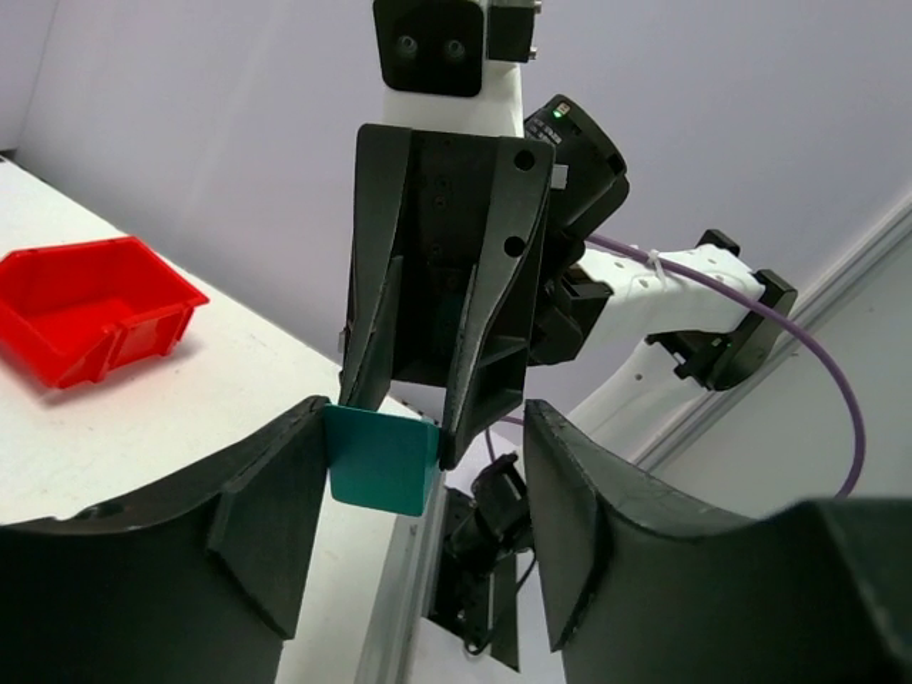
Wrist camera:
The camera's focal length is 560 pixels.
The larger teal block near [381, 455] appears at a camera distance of 5.4 inches.
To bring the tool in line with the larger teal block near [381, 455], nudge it left.
